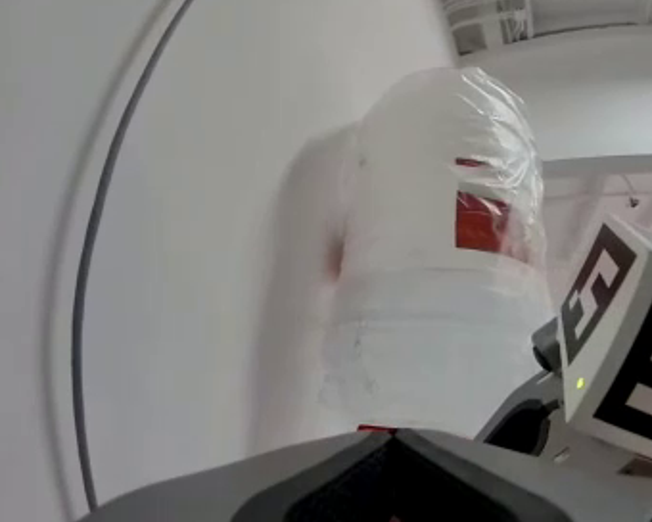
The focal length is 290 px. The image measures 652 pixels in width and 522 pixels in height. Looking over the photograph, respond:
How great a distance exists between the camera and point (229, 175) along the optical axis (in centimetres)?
25.9

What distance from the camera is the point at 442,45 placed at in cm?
131.3

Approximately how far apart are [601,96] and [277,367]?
8.046 ft

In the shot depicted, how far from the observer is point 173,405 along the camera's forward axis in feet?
0.64

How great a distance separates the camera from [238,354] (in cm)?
25.1

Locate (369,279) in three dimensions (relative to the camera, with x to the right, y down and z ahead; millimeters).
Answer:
(40, 17, 270)

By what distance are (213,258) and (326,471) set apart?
205 mm

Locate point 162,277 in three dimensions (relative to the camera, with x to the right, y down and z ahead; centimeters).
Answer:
(-11.9, 1.1, 20.5)

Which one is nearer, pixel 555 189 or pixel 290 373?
pixel 290 373

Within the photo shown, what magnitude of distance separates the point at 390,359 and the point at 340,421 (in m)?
0.09

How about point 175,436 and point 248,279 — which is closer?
point 175,436

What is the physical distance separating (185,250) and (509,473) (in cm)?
23.7

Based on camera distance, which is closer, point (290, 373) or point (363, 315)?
point (363, 315)

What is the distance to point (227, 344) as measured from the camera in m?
0.24

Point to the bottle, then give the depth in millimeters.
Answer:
(428, 271), 243 millimeters

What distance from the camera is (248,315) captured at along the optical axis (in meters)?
0.27

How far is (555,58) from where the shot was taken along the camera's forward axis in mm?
1525

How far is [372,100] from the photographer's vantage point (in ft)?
1.69
